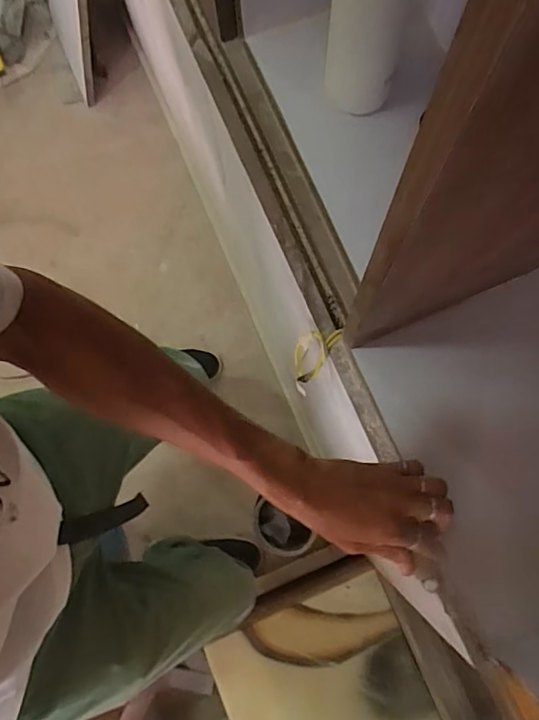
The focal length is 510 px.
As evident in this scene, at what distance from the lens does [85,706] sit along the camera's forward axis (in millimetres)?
504

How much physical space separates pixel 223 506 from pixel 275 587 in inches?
9.35

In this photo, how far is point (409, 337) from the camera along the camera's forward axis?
0.503 metres

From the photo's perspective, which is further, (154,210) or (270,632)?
(154,210)

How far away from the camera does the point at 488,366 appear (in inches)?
19.69

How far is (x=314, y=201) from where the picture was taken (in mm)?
551

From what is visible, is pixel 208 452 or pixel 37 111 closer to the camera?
pixel 208 452

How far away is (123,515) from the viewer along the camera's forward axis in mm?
605

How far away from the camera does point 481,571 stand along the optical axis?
48.4cm

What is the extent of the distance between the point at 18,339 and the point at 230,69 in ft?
1.356

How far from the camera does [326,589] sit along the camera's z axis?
958 millimetres

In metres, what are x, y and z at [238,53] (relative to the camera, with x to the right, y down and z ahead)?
(-0.033, -0.342, 0.596)

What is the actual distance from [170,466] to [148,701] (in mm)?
757

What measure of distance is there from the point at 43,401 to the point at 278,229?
1.032 feet

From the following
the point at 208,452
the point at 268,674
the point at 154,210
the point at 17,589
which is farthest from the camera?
the point at 154,210

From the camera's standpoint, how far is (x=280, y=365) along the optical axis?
48.80 inches

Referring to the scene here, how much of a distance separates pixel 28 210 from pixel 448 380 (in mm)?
1293

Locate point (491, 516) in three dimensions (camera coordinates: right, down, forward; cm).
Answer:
(22.4, 15.8, 49.4)

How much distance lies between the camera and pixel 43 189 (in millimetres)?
1401

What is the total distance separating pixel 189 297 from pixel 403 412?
3.172 feet

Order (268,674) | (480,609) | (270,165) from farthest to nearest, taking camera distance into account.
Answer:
(268,674) → (270,165) → (480,609)

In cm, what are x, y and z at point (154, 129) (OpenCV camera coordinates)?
(-28.5, -57.8, 134.8)

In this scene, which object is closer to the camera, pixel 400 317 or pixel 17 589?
pixel 17 589
